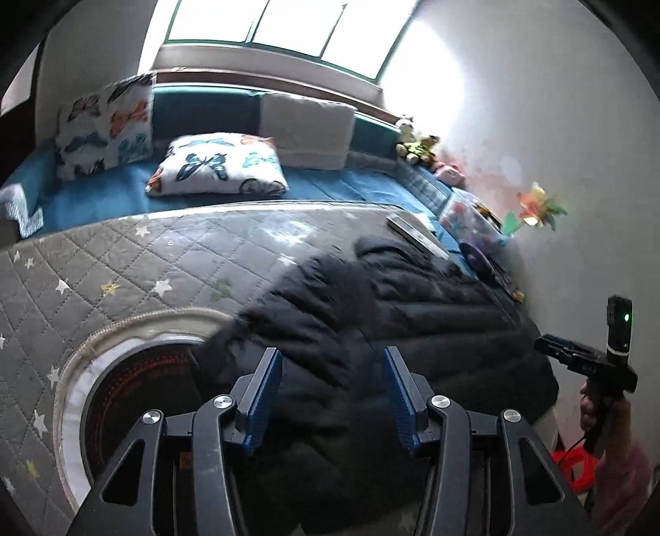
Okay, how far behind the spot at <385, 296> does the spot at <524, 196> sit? The spot at <524, 196> is 910 mm farther back.
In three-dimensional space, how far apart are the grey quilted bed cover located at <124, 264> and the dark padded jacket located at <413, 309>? About 347 mm apart.
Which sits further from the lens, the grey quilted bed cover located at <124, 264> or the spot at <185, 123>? The spot at <185, 123>, it's more distant.
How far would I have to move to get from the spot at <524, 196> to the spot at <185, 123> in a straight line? Best guess: 2060 mm.
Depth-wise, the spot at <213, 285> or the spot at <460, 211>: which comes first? The spot at <213, 285>, it seems.
